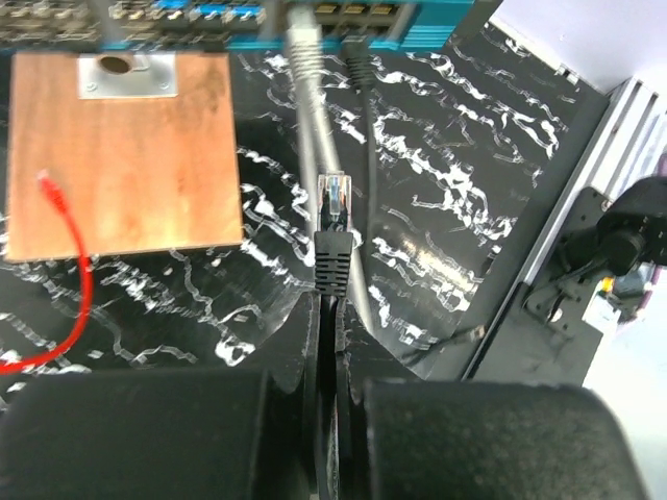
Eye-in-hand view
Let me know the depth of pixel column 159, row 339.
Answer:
Maybe 0.402 metres.
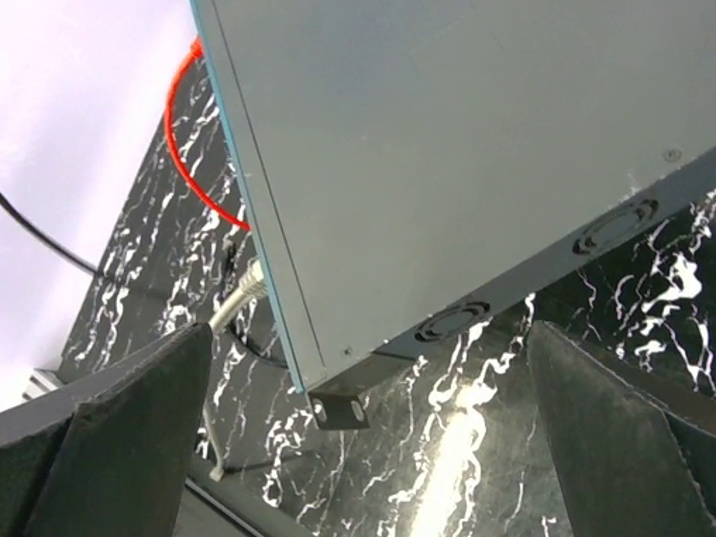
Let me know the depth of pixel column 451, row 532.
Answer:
Maybe 0.501 metres.
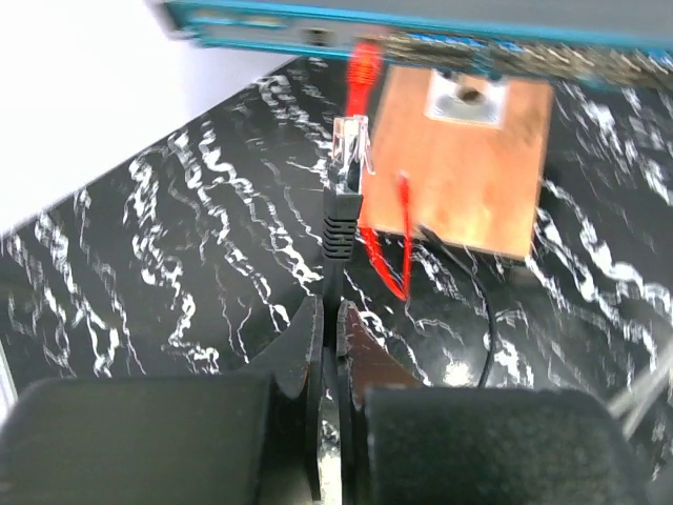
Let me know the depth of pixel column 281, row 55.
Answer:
Maybe 0.633 metres.
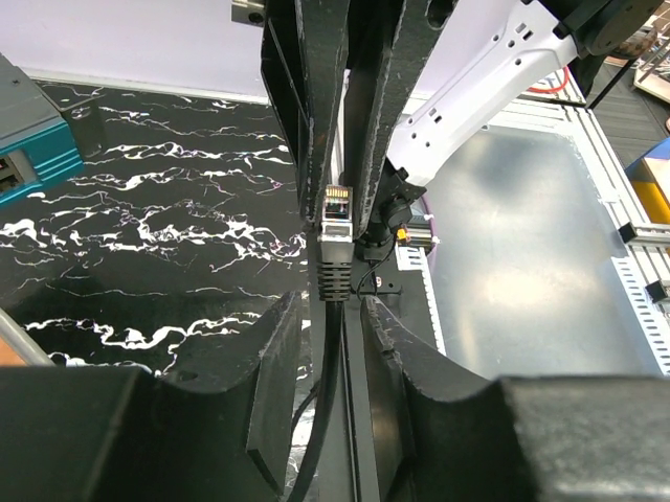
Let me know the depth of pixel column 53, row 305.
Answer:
Maybe 0.451 metres.
